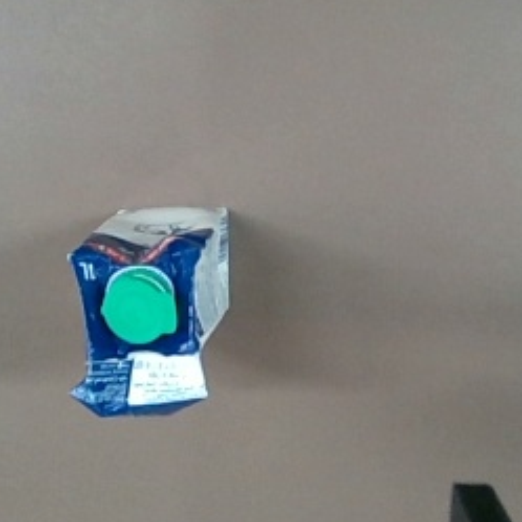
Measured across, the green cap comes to 3.4 cm.
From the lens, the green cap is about 36.4 cm away.
